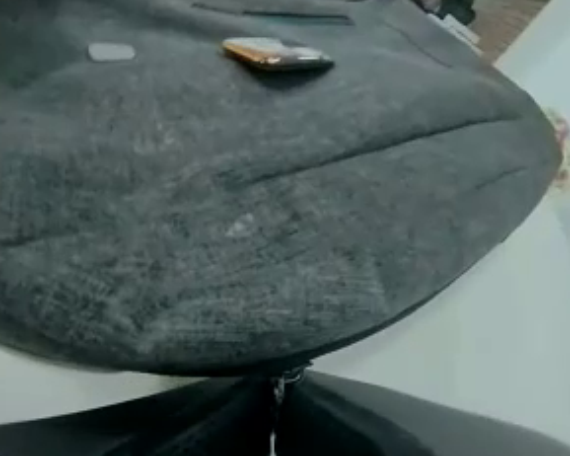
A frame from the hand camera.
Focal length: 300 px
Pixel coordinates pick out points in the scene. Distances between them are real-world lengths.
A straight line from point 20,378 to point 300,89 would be eighteen centimetres long.
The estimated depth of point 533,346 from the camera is twenty centimetres.
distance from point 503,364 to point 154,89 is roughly twenty-seven centimetres
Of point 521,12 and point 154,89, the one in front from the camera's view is point 154,89.
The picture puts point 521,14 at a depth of one hundred twenty-nine centimetres.
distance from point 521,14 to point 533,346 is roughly two hundred fifteen centimetres
